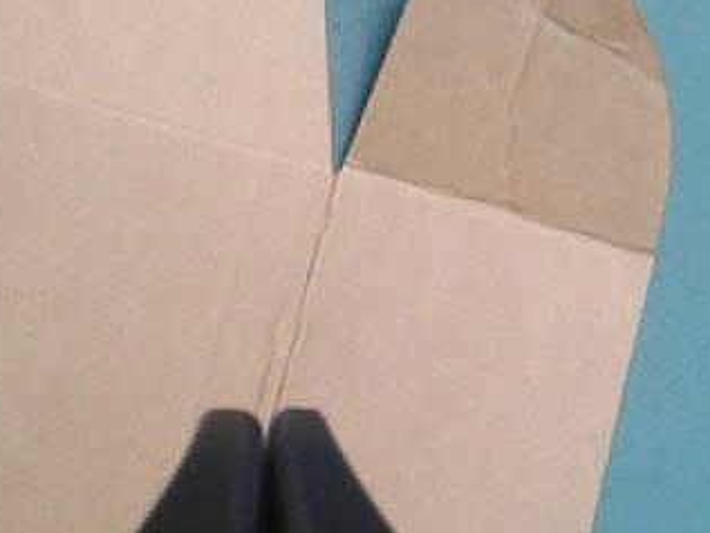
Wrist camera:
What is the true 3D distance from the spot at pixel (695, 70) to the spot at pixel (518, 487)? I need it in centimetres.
~14.2 cm
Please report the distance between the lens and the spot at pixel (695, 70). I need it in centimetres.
~35.9 cm
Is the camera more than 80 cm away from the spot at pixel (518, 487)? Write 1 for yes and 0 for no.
0
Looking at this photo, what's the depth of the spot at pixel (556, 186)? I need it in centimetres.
~34.3 cm
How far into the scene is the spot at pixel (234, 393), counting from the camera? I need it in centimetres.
~31.0 cm
